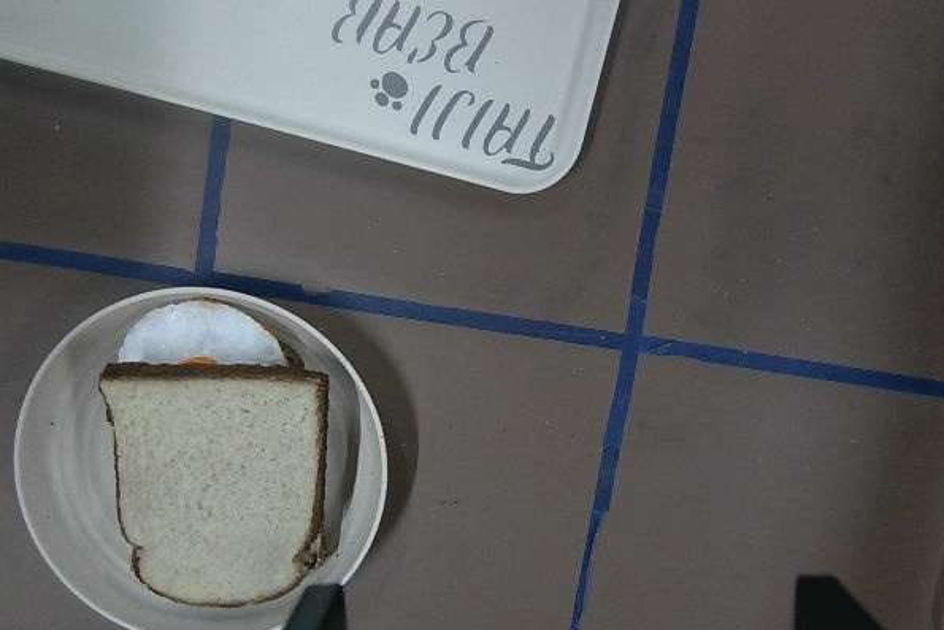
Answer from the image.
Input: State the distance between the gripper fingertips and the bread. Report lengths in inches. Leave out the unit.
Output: 11.0
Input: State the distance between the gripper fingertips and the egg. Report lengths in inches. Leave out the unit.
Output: 11.9
